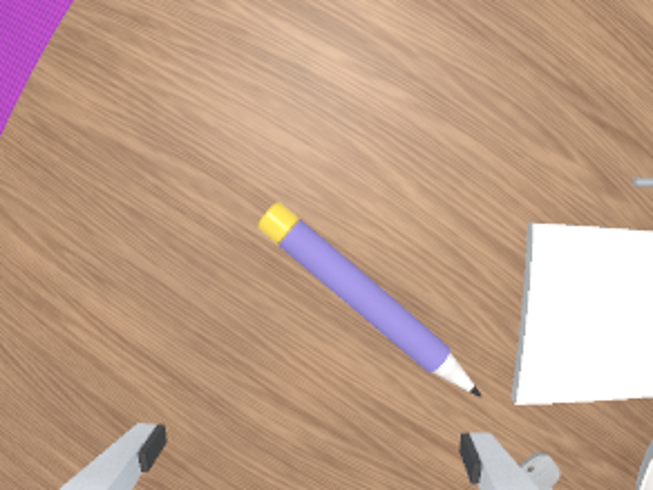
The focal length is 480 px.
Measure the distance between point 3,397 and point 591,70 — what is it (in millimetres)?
378

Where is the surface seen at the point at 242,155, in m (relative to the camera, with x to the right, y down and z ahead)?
(-0.038, -0.042, 0.215)

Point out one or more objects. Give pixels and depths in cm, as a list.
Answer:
- tile [593, 314]: 20.4 cm
- key [544, 477]: 21.8 cm
- marker [363, 294]: 20.3 cm

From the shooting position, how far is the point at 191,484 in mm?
234

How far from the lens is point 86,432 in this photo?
9.25 inches

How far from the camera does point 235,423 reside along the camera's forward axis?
22.8cm

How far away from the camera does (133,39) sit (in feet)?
0.697

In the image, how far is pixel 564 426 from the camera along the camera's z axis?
218 mm

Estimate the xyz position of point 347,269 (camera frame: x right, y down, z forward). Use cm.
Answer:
(0.9, 1.1, 20.4)

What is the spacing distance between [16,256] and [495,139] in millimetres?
256

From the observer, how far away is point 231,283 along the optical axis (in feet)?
0.725

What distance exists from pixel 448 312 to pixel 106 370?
17.9 cm

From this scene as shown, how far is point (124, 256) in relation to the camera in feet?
0.732

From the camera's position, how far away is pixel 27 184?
22.3 centimetres
